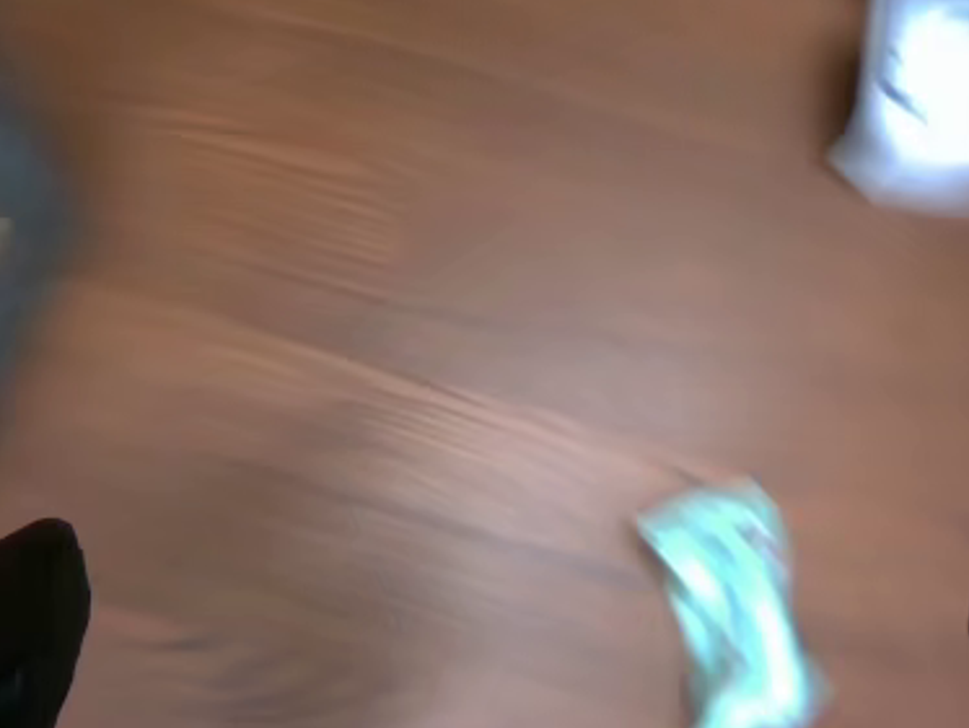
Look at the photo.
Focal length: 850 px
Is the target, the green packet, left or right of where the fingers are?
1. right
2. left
1
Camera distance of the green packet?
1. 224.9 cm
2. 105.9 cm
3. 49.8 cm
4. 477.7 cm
3
